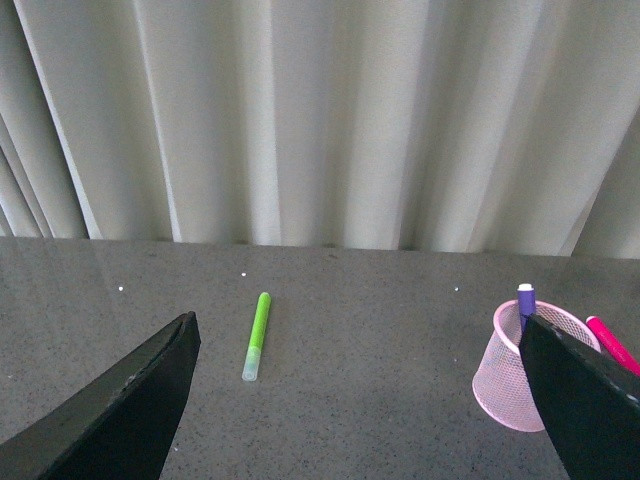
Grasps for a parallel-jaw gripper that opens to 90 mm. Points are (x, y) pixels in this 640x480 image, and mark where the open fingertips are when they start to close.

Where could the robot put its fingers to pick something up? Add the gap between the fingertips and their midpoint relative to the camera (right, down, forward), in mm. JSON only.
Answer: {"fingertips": [[243, 334], [273, 335]], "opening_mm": 35, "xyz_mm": [-73, 106, 477]}

